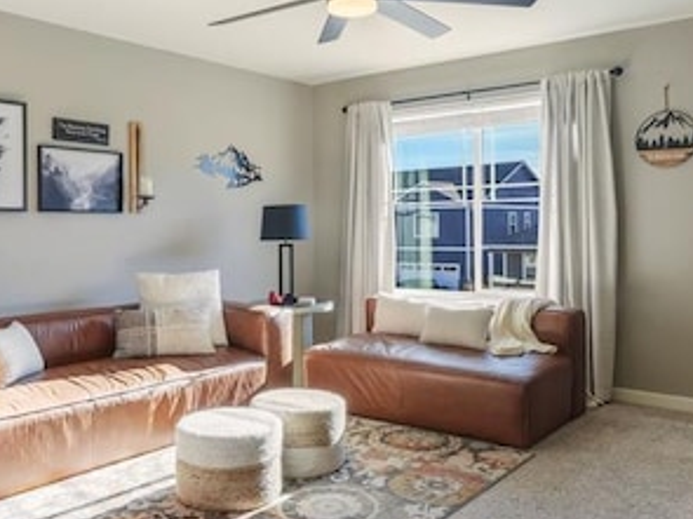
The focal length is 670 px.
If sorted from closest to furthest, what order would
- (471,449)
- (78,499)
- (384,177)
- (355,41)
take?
(78,499) → (471,449) → (355,41) → (384,177)

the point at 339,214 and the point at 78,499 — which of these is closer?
the point at 78,499

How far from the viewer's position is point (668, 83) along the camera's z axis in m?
4.52

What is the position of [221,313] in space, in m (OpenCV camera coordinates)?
(-0.85, 0.36, 4.56)

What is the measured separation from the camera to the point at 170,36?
4.57 meters

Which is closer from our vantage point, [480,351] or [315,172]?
[480,351]

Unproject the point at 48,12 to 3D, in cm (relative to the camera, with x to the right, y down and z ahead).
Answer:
(-184, -152, 400)

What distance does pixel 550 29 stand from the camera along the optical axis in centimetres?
464

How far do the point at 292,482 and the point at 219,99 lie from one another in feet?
10.6

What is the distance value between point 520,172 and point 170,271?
2.80 metres

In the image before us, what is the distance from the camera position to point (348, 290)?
596 centimetres

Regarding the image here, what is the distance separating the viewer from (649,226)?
15.3 feet

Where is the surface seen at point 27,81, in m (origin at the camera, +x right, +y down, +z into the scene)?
(-2.00, -1.12, 4.06)

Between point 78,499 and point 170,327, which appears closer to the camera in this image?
point 78,499

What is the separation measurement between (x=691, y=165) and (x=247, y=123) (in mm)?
3320

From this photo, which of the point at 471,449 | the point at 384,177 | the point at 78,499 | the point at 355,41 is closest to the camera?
the point at 78,499

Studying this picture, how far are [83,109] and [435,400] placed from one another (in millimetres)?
2940

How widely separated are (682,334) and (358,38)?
9.70 feet

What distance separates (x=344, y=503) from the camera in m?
3.05

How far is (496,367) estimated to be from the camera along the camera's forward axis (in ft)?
12.9

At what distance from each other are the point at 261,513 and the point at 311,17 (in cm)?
289

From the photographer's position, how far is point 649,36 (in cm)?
457

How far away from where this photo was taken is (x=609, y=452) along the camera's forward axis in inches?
147
